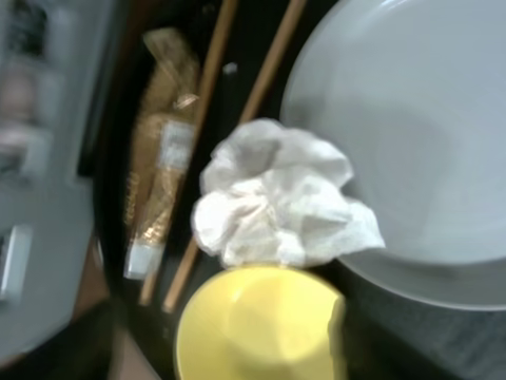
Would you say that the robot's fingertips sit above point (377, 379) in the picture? yes
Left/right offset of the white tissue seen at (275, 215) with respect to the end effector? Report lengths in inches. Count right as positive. 1.0
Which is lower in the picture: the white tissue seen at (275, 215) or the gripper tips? the gripper tips
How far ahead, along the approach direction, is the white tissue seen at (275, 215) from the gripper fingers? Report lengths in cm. 8.6
